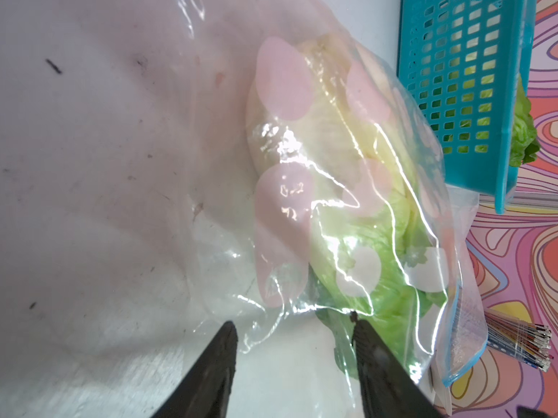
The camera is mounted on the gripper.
in-plane offset from the tool axis to the teal basket at <467, 29> (inches; count right and up as positive) = 5.9, 4.6
depth to the teal basket at <467, 29> (inches) = 8.3
